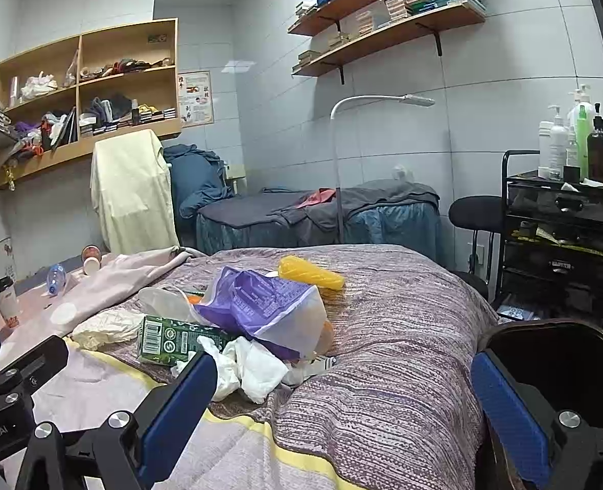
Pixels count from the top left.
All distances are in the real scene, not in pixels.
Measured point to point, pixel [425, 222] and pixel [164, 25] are 87.6 inches apart.
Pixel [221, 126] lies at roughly 117.8 inches from the camera.
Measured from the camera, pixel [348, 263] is 20.1 inches away.
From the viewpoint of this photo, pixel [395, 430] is 7.0 inches away.
